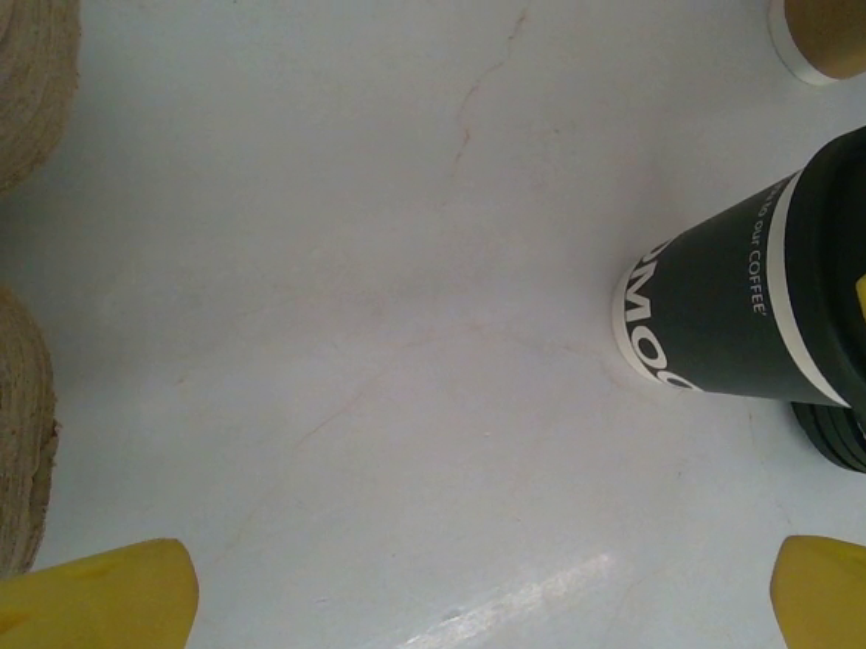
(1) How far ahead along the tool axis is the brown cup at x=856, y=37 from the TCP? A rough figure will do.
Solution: about 24 centimetres
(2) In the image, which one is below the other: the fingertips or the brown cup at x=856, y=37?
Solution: the fingertips
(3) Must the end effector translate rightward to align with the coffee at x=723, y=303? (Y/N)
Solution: Y
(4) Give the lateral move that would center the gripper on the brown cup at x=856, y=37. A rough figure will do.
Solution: right 18 centimetres
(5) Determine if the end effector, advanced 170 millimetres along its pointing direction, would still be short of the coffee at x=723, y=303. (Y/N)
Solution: N
